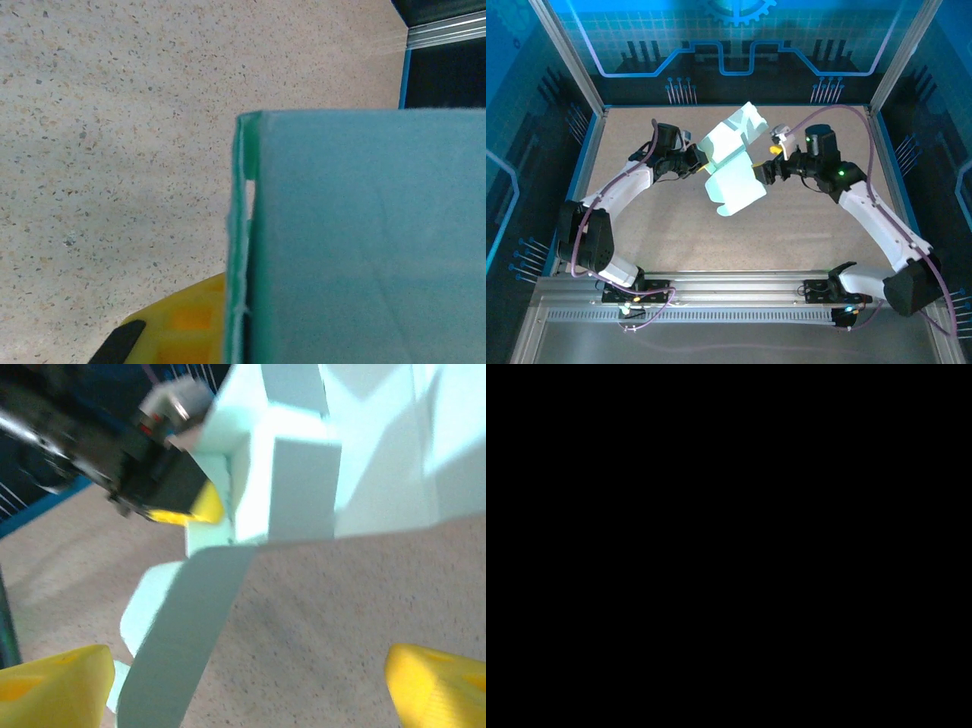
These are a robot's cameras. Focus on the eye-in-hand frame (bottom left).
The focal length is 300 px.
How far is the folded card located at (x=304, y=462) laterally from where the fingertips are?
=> Right 2.5 cm
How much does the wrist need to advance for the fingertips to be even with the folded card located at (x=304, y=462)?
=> 6.8 cm
